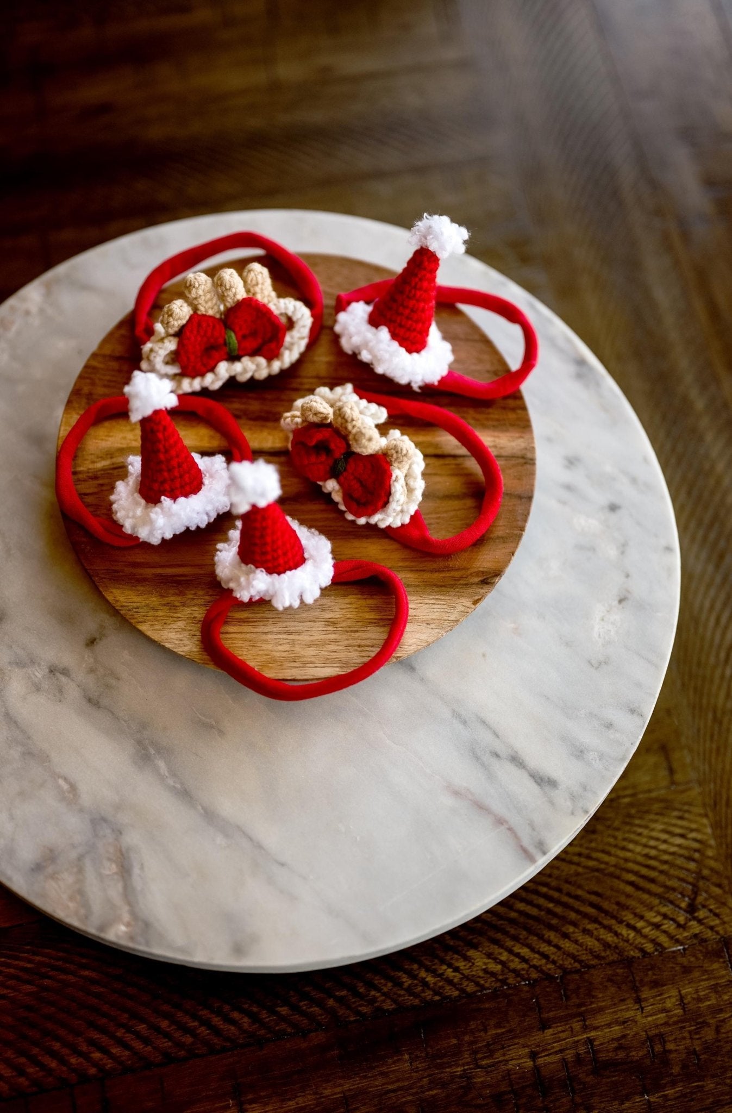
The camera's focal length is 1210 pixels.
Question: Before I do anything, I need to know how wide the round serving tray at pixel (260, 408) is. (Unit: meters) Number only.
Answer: 0.271

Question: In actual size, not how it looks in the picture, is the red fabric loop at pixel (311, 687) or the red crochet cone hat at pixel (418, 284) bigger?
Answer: red fabric loop

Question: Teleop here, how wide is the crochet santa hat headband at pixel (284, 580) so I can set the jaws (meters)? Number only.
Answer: 0.102

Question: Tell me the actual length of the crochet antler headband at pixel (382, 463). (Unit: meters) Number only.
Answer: 0.131

